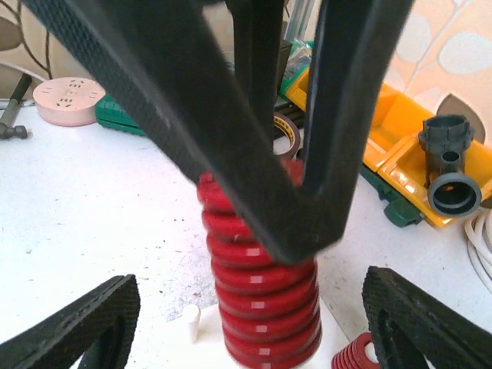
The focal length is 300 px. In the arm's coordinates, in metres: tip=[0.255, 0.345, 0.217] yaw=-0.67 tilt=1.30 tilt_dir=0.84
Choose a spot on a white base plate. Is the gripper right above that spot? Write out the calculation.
White base plate: at (207, 353)
Going straight down, the gripper lands at: (246, 286)
Gap right in the picture ~ 0.006 m, after correcting for the viewing angle (in raw pixels, the point is left of the landing spot)
Gap up in the picture ~ 0.038 m, after correcting for the viewing angle (in raw pixels, the point is below the landing spot)
Picture right, in the arm's axes = (cos(yaw), sin(yaw)) = (cos(-0.67), sin(-0.67)) = (0.784, -0.621)
Picture up, in the arm's axes = (-sin(yaw), cos(yaw)) = (0.621, 0.784)
Move = gap right * picture right + gap up * picture up = 0.006 * (0.784, -0.621) + 0.038 * (0.621, 0.784) = (0.028, 0.026) m
Target = tip + move = (0.255, 0.345) + (0.028, 0.026) = (0.283, 0.371) m
Length of the move = sqrt(0.028**2 + 0.026**2) = 0.038 m
Lined up (within 0.02 m)? 0.038 >= 0.02, so no
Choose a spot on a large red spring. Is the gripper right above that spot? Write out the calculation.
Large red spring: at (269, 307)
Going straight down, the gripper lands at: (246, 286)
Gap right in the picture ~ 0.008 m
Gap up in the picture ~ -0.005 m
Picture right, in the arm's axes = (cos(yaw), sin(yaw)) = (cos(-0.67), sin(-0.67)) = (0.784, -0.621)
Picture up, in the arm's axes = (-sin(yaw), cos(yaw)) = (0.621, 0.784)
Move = gap right * picture right + gap up * picture up = 0.008 * (0.784, -0.621) + (-0.005) * (0.621, 0.784) = (0.003, -0.009) m
Target = tip + move = (0.255, 0.345) + (0.003, -0.009) = (0.258, 0.336) m
Length of the move = sqrt(0.003**2 + (-0.009)**2) = 0.009 m
Lined up (within 0.02 m)? 0.009 < 0.02, so yes
